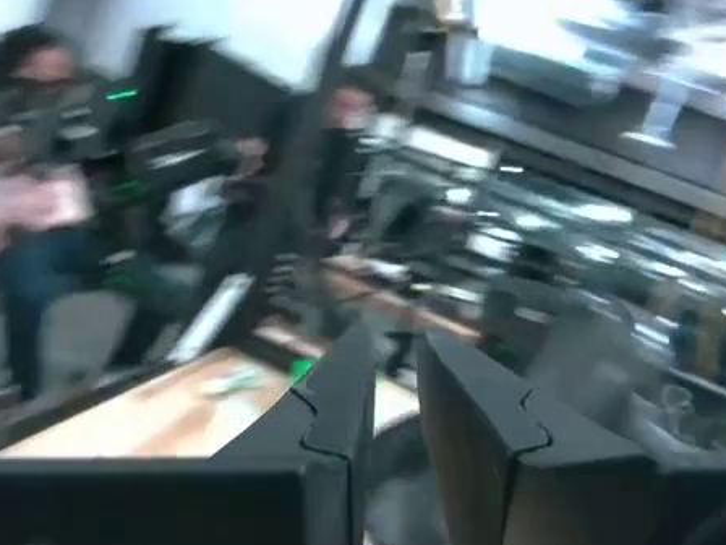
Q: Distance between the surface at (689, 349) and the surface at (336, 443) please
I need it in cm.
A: ~466.3 cm
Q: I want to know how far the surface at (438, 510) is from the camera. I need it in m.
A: ~0.215 m
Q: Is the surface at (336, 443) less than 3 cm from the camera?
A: no
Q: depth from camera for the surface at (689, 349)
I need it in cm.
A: ~398.6 cm
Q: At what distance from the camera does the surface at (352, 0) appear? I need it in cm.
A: ~71.0 cm
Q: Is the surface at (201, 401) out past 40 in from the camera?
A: no
